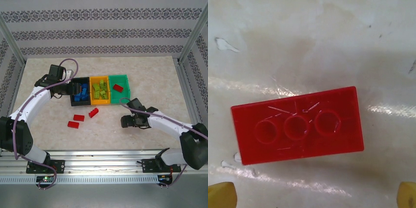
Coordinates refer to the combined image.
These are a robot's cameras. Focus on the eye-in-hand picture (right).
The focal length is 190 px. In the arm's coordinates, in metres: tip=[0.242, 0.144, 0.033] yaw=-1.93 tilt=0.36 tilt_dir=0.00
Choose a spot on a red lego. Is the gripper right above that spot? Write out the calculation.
Red lego: at (297, 125)
Spot straight below the gripper: (322, 170)
Error right in the image: about -0.010 m
Error up in the image: about 0.032 m
Image right, in the arm's axes = (cos(yaw), sin(yaw)) = (cos(-1.93), sin(-1.93)) = (-0.352, -0.936)
Image up, in the arm's axes = (-sin(yaw), cos(yaw)) = (0.936, -0.352)
Move = error right * image right + error up * image up = -0.010 * (-0.352, -0.936) + 0.032 * (0.936, -0.352) = (0.033, -0.002) m
Target = tip + move = (0.242, 0.144) + (0.033, -0.002) = (0.275, 0.142) m
Distance to move = sqrt(0.033^2 + (-0.002)^2) = 0.033 m
Lined up (within 0.02 m)? 0.033 >= 0.02, so no
